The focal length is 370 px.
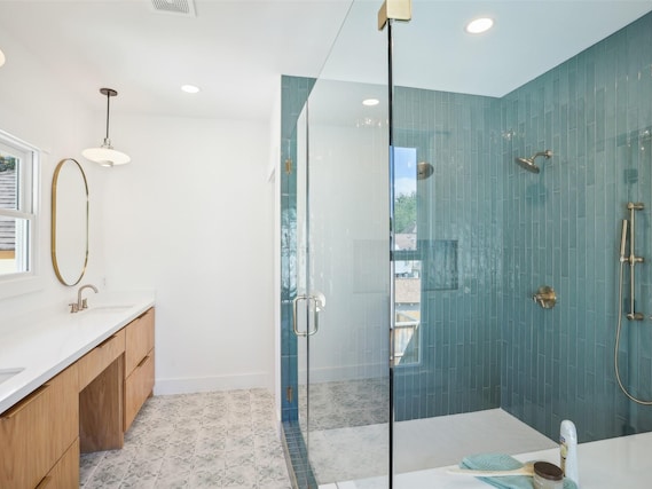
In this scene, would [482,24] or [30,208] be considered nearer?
[482,24]

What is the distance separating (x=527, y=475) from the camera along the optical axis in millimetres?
1341

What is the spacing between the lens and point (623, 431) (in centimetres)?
174

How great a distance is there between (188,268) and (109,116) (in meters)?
1.48

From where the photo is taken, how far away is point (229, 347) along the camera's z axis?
136 inches

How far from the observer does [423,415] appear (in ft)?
7.33

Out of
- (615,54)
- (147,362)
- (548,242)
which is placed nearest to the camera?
(615,54)

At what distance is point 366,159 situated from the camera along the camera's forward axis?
1.33 meters

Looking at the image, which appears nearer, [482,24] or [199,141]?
[482,24]

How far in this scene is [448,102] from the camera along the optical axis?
2.21 metres

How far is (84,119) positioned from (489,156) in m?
3.10

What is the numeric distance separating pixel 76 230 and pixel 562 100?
3.38 metres

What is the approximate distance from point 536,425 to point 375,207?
1810mm

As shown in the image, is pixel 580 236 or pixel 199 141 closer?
pixel 580 236

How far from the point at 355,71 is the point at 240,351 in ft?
9.17

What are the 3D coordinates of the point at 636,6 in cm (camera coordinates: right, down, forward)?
(127, -98, 154)

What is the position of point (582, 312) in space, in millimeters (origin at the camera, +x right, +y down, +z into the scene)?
(1355, 357, 1982)

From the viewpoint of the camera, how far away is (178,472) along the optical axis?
213 centimetres

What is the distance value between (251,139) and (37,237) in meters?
1.84

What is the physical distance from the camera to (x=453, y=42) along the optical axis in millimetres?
1798

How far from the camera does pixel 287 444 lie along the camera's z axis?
240cm

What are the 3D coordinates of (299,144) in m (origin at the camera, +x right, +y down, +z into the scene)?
(-0.16, -0.60, 2.27)

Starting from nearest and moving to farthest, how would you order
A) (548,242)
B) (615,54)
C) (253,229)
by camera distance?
(615,54)
(548,242)
(253,229)
